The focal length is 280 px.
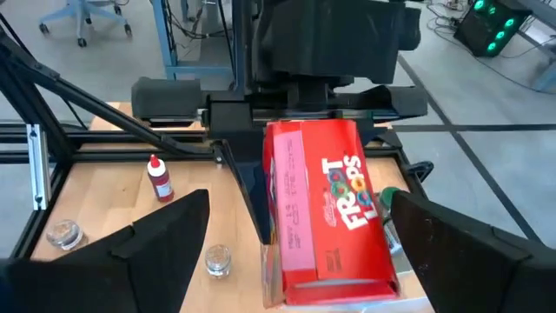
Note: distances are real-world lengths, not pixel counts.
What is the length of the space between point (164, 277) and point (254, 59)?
0.115 meters

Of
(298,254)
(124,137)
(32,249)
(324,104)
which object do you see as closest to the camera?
(298,254)

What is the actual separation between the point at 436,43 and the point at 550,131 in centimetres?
137.6

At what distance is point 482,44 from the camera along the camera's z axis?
2.871 m

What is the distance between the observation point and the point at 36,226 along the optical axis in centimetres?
48.2

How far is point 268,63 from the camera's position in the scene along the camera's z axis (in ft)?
0.481

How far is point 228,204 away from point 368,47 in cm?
47.8

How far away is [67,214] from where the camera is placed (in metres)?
0.505

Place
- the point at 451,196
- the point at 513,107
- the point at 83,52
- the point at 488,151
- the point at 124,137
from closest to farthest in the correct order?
the point at 124,137
the point at 451,196
the point at 488,151
the point at 83,52
the point at 513,107

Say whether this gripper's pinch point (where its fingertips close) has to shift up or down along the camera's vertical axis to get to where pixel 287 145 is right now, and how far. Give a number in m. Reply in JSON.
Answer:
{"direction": "up", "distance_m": 0.022}

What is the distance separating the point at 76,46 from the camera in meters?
2.226

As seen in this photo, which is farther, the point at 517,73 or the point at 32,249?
the point at 517,73

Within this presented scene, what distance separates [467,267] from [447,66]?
10.667 feet

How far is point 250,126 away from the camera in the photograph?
151mm

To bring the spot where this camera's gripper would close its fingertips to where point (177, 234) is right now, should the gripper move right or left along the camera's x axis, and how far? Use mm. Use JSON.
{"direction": "left", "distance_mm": 39}

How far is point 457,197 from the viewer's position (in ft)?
5.572

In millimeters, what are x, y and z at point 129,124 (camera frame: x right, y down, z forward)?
(-273, -55, 521)

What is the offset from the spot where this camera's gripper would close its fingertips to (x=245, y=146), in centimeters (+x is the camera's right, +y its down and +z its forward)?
(-2.8, -2.3, 4.6)

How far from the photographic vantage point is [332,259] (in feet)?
0.315

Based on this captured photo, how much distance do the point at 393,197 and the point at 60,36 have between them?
2.994 metres

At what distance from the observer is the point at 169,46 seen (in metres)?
1.692

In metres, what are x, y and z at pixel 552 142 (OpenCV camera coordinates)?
(2.120, -0.094, 2.158)

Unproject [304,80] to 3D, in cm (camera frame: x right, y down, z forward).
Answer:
(1.5, -4.0, 15.3)

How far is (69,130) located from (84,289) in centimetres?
68.2

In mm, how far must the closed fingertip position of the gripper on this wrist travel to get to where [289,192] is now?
7

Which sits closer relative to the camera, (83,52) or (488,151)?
(488,151)

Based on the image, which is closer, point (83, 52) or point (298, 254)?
point (298, 254)
